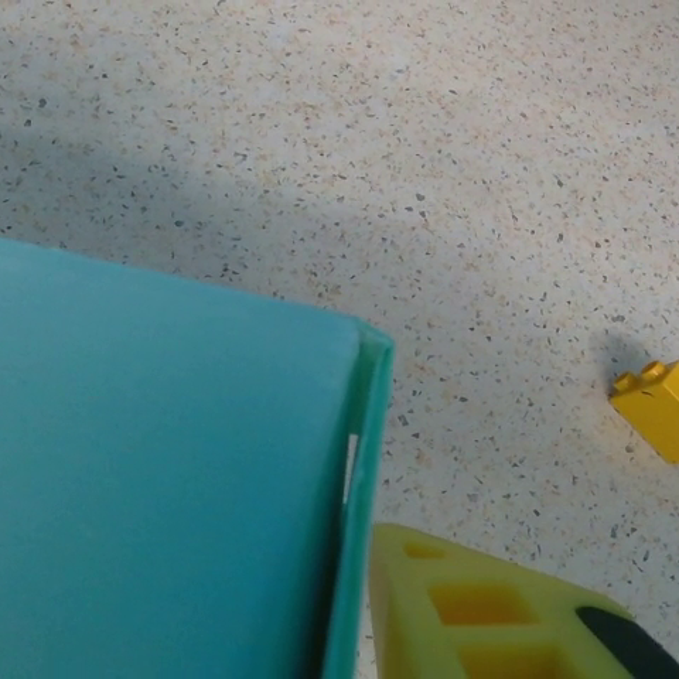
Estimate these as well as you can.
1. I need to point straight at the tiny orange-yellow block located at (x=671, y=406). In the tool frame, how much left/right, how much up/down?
Right: 5.5in, down: 1.8in.
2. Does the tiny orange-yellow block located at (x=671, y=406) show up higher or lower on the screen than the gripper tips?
Higher.
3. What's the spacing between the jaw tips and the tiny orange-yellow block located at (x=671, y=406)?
7.4in.
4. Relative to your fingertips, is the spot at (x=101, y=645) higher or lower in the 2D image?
Lower.
